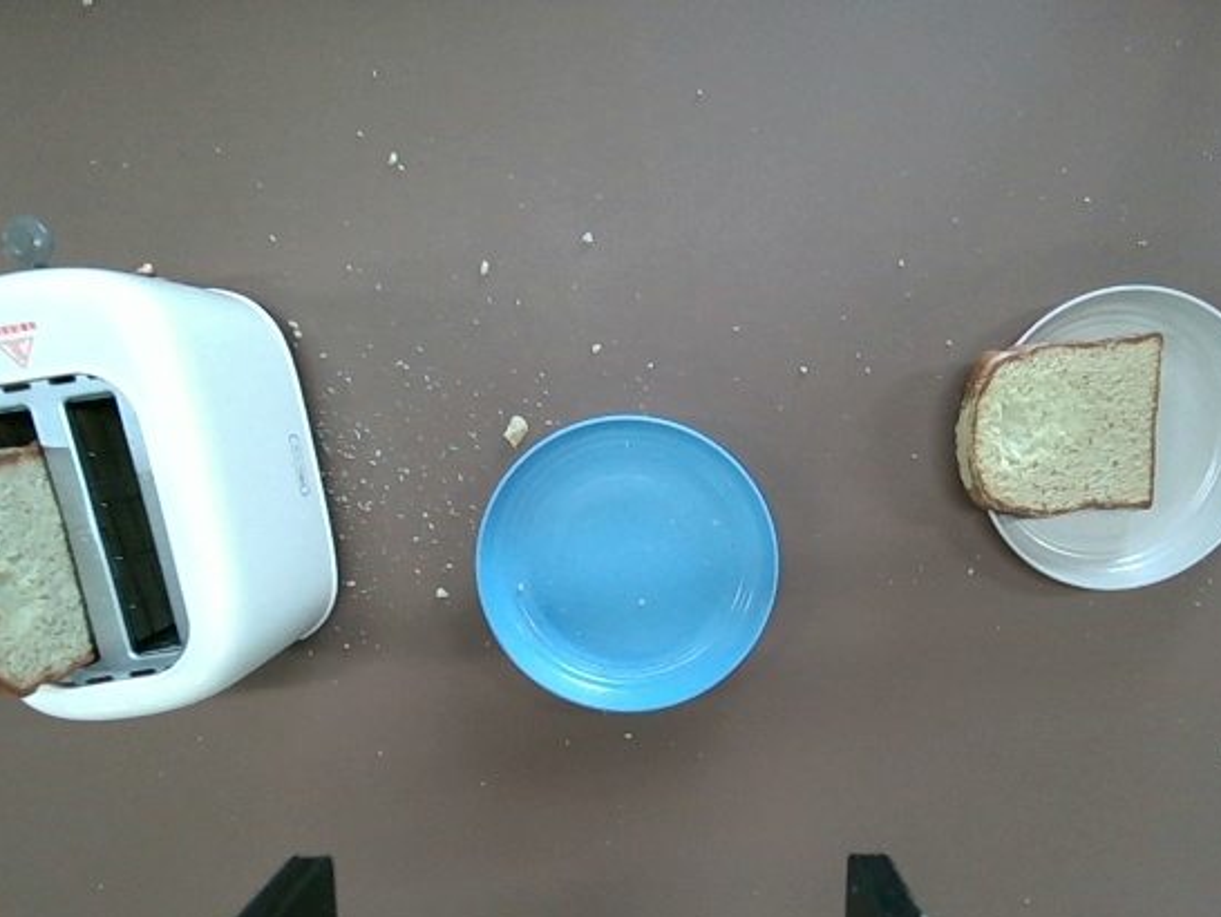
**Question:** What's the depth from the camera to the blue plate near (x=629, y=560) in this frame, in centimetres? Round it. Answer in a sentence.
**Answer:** The camera is separated from the blue plate near (x=629, y=560) by 59 centimetres.

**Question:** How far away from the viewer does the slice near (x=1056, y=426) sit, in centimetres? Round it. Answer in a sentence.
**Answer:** The depth of the slice near (x=1056, y=426) is 54 centimetres.

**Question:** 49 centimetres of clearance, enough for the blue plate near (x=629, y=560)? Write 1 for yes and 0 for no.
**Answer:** 1

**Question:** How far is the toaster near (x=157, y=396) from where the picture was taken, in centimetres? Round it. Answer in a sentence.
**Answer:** The distance between the lens and the toaster near (x=157, y=396) is 41 centimetres.

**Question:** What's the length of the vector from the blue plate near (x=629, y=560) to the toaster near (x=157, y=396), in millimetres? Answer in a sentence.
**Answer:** Measured in 3D, the distance from the blue plate near (x=629, y=560) to the toaster near (x=157, y=396) is 295 millimetres.

